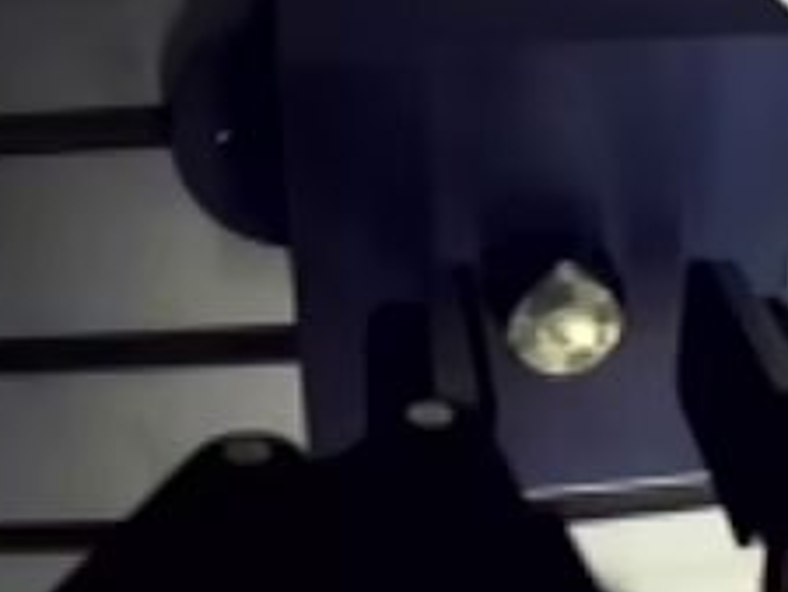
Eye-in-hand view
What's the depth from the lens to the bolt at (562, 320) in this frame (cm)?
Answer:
18 cm
